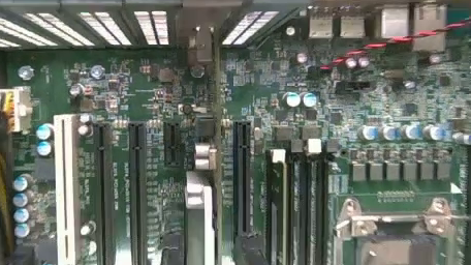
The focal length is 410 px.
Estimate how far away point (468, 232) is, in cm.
25.1
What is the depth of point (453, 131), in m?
0.247
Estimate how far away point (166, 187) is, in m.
0.244
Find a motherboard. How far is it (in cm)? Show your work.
Location: (331, 145)
Opposite edges: (12, 215), (468, 167)
Span in pixels = sqrt((468 - 12)^2 + (215 - 167)^2) = 459 px
True span ≈ 27.8 cm
Depth = focal length * true span / span in pixels = 410 * 27.8 / 459 = 24.8 cm
